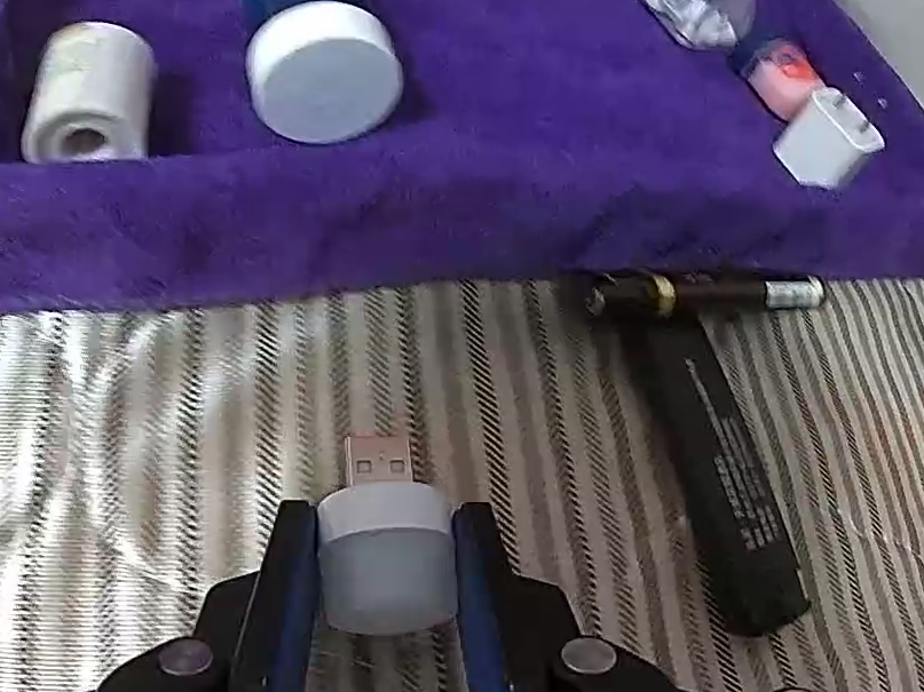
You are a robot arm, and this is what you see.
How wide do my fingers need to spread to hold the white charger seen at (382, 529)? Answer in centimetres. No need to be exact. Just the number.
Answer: 2
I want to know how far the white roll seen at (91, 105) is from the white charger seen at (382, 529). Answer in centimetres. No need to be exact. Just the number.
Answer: 11
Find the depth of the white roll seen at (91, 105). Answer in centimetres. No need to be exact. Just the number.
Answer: 14
